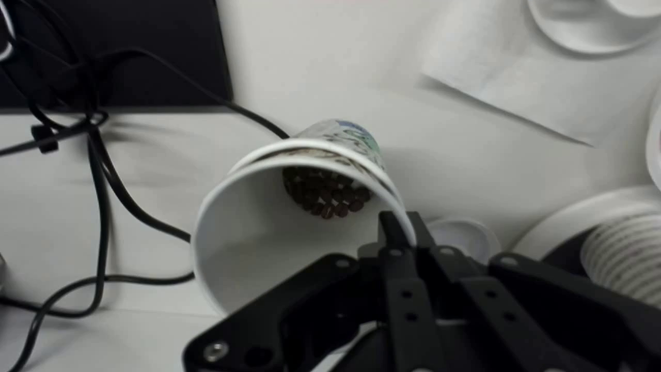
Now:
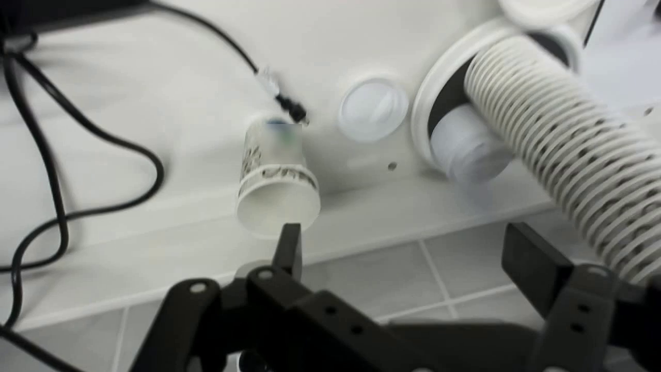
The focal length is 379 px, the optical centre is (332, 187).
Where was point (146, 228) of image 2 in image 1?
[177, 309]
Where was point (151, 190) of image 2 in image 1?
[187, 276]
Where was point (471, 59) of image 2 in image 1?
[594, 228]
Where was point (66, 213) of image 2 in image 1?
[107, 273]
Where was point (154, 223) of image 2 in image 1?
[185, 307]
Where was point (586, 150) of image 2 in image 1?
out of view
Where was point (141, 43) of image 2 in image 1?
[213, 134]
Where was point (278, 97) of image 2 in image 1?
hidden
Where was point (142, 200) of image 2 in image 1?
[178, 282]
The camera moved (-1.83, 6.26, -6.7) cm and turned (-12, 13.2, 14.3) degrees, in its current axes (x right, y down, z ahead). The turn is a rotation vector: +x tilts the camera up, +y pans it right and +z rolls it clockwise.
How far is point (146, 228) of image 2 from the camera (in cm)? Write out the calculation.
In image 1: (177, 309)
Lens distortion: small
With the camera's turn undone = (177, 309) rotated by (12, -13.2, -14.3) degrees = (105, 283)
Disparity in y = 283 - 228 = 55 px
Pixels from centre = 283 - 187 = 96 px
Depth = (focal length × move down - pixels from centre × move ahead) / disparity = (379 × 6.26 - 96 × (-6.7)) / 55 = (2372.54 - (-643.2)) / 55 = 3015.74 / 55 = 54.8 cm
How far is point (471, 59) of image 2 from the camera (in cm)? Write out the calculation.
In image 1: (594, 228)
Lens distortion: small
With the camera's turn undone = (594, 228) rotated by (12, -13.2, -14.3) degrees = (477, 99)
Disparity in y = 99 - 59 = 40 px
Pixels from centre = 99 - 187 = -88 px
Depth = (focal length × move down - pixels from centre × move ahead) / disparity = (379 × 6.26 - (-88) × (-6.7)) / 40 = (2372.54 - 589.6) / 40 = 1782.94 / 40 = 44.6 cm
